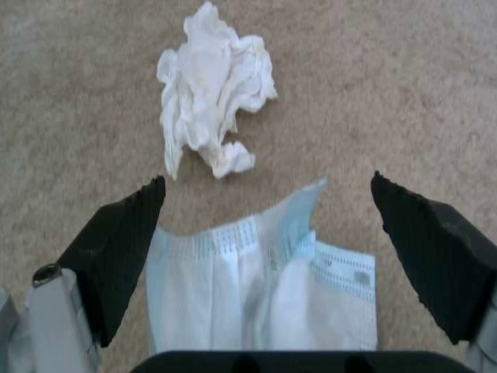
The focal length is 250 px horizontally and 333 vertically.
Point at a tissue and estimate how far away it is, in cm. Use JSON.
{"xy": [216, 75], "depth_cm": 18.3}
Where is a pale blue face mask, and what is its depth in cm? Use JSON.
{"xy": [252, 283], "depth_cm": 12.6}
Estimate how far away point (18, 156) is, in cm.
18.1
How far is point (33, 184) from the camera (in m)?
0.170
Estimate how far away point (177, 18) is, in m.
0.246
